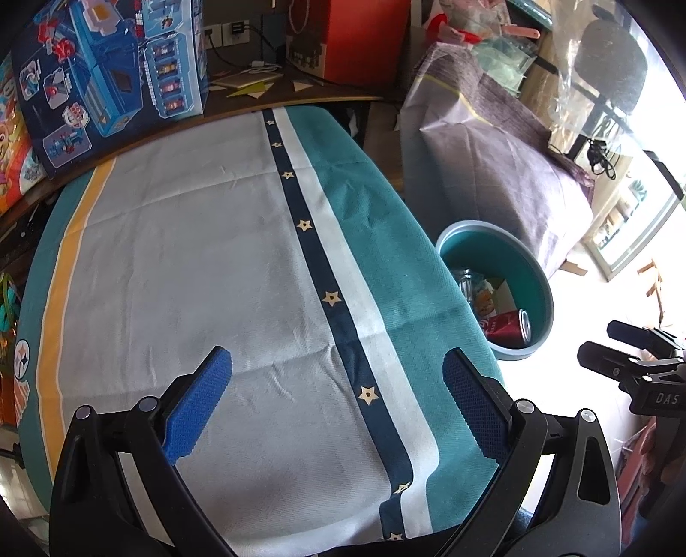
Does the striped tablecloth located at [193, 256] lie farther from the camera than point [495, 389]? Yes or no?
Yes

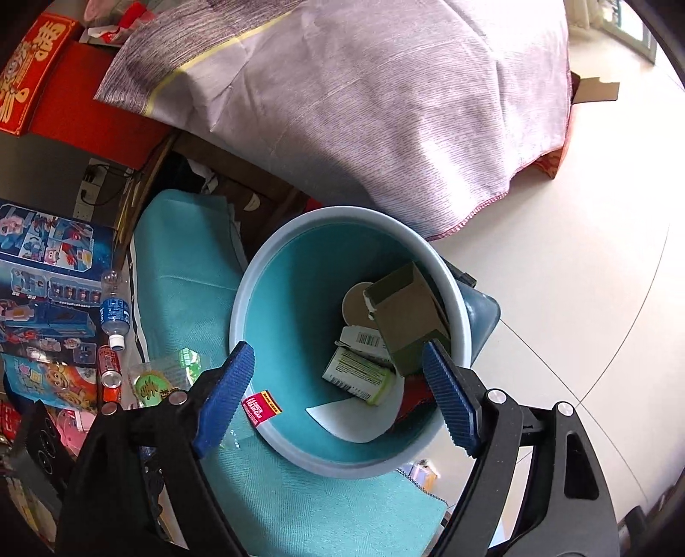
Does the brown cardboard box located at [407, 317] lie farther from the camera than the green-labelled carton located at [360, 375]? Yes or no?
No

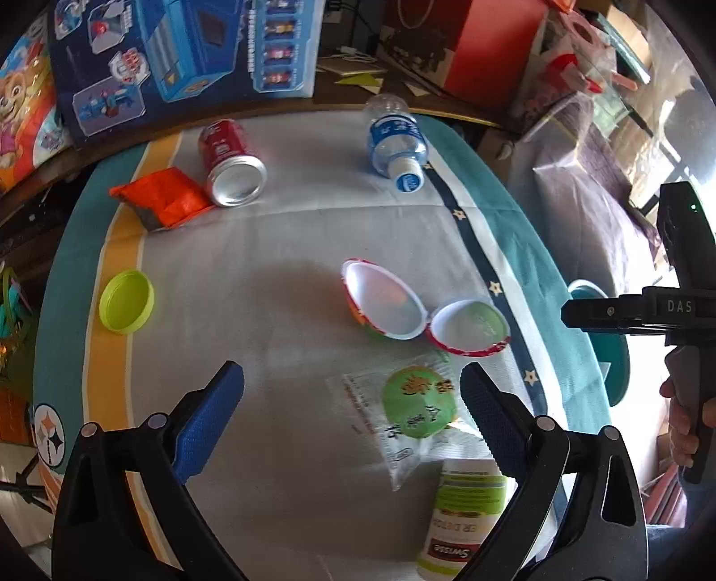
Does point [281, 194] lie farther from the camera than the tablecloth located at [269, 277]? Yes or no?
Yes

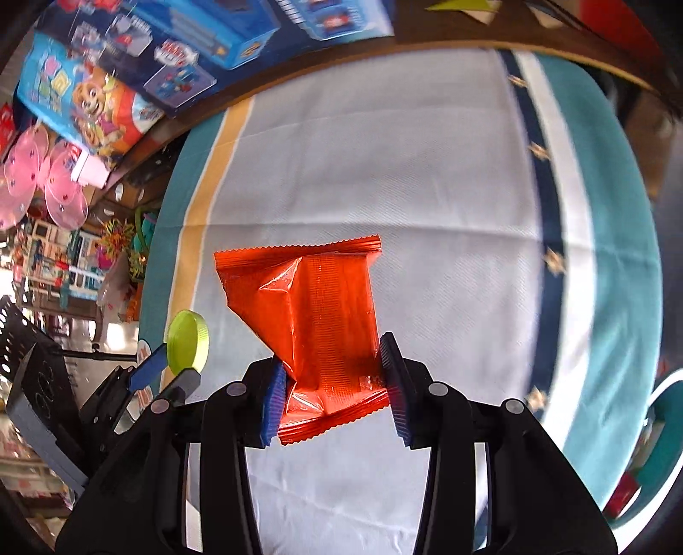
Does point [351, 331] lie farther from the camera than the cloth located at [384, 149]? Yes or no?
No

